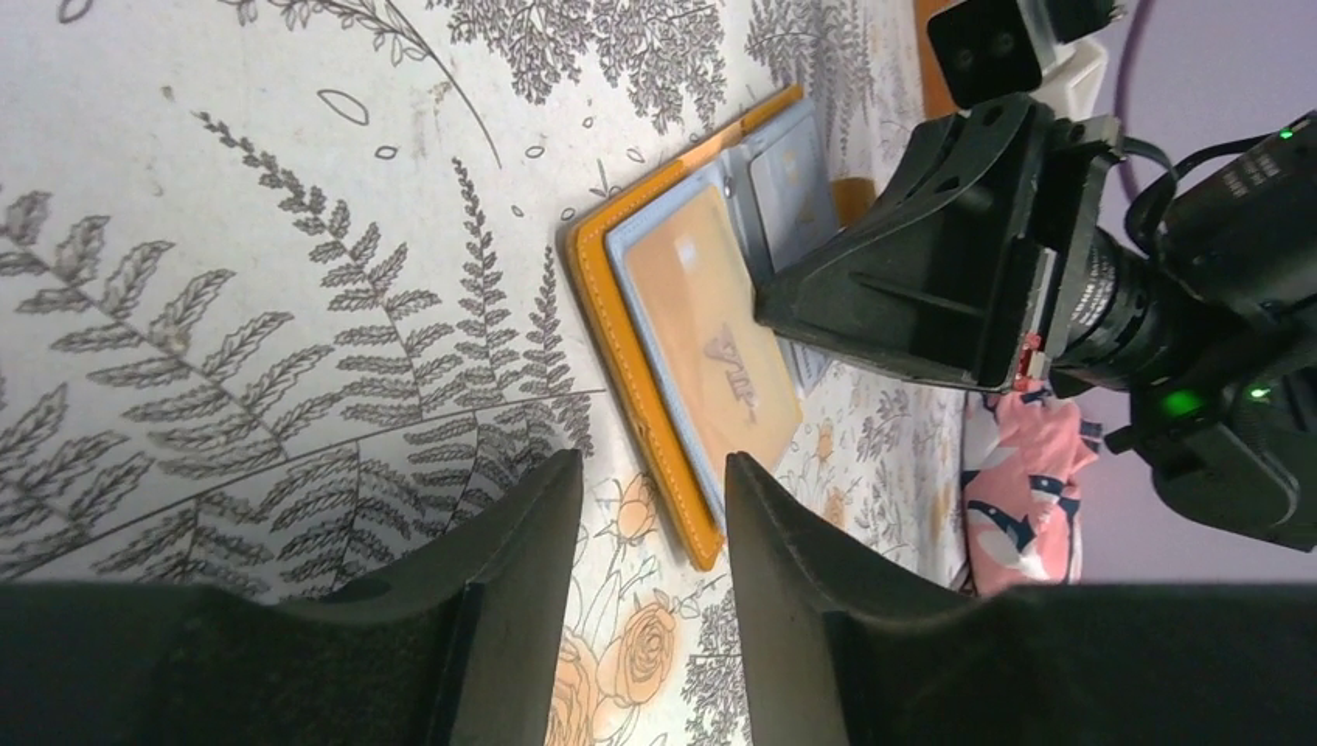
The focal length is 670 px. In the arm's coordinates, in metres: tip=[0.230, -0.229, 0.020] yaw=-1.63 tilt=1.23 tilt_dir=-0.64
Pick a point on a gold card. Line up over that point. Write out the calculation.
Gold card: pixel (719, 364)
Spot straight below the gripper: (589, 459)
Gap right in the image ≈ 0.050 m
Gap up in the image ≈ 0.025 m
Image right, in the arm's axes = (cos(yaw), sin(yaw)) = (cos(-1.63), sin(-1.63)) = (-0.059, -0.998)
Image up, in the arm's axes = (-sin(yaw), cos(yaw)) = (0.998, -0.059)
Move = gap right × image right + gap up × image up = 0.050 × (-0.059, -0.998) + 0.025 × (0.998, -0.059) = (0.022, -0.051) m
Goal = tip + move = (0.230, -0.229) + (0.022, -0.051) = (0.252, -0.280) m
Length of the move = √(0.022² + (-0.051)²) = 0.056 m
Lined up before moving (within 0.02 m)? 0.056 ≥ 0.02, so no
